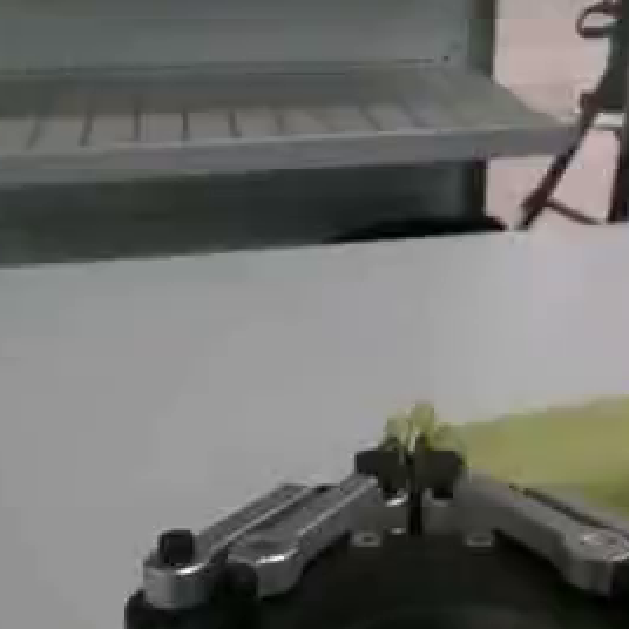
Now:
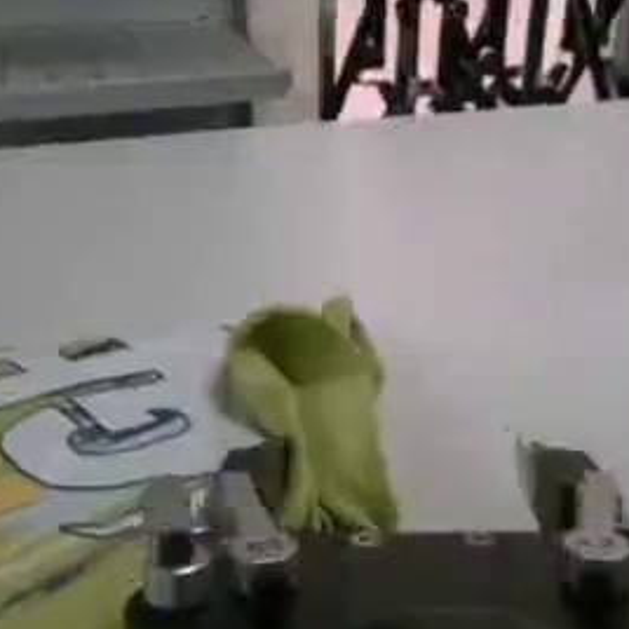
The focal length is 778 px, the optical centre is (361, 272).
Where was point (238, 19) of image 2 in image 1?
[484, 59]
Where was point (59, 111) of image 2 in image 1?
[341, 160]
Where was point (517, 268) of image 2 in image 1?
out of view
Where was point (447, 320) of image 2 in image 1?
out of view
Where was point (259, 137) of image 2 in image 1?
out of view
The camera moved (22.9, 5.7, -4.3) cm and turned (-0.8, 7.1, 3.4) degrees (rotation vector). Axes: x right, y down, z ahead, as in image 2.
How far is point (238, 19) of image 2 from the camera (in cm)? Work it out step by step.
Match in image 1: (484, 59)
Lens distortion: small
Without the rotation = (484, 59) rotated by (0.8, -7.1, -3.4) degrees = (374, 46)
Parallax in x = 374 - 238 = 136 px
Pixels from centre = 374 - 361 = 13 px
Depth = (focal length · move right - pixels from centre · move ahead) / parallax = (778 · 22.9 - 13 · (-4.3)) / 136 = (17816.2 - (-55.9)) / 136 = 17872.1 / 136 = 131.4 cm
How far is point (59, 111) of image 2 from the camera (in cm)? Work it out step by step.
Match in image 1: (341, 160)
Lens distortion: small
Without the rotation = (341, 160) rotated by (0.8, -7.1, -3.4) degrees = (237, 152)
Parallax in x = 237 - 59 = 178 px
Pixels from centre = 237 - 361 = -124 px
Depth = (focal length · move right - pixels from centre · move ahead) / parallax = (778 · 22.9 - (-124) · (-4.3)) / 178 = (17816.2 - 533.2) / 178 = 17283 / 178 = 97.1 cm
